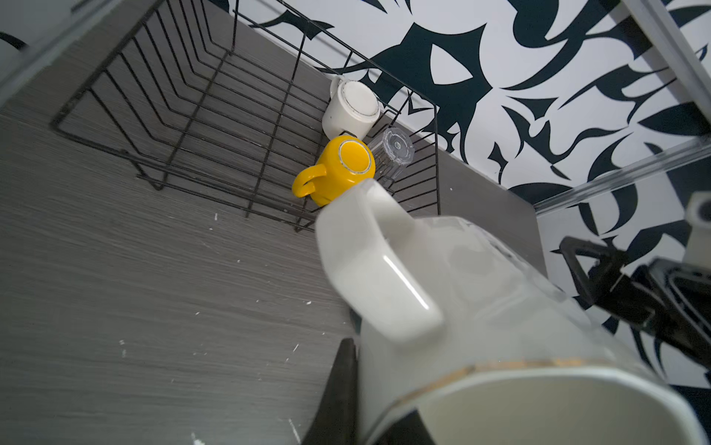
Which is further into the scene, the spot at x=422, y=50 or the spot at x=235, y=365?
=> The spot at x=422, y=50 is deeper.
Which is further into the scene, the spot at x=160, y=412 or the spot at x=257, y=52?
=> The spot at x=257, y=52 is deeper.
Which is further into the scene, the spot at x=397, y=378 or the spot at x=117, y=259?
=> The spot at x=117, y=259 is deeper.
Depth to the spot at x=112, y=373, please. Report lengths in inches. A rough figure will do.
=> Maybe 10 inches.
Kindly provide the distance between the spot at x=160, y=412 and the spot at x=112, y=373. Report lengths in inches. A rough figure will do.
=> About 2 inches apart.
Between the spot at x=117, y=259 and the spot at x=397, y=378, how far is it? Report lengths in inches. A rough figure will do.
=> Roughly 14 inches.
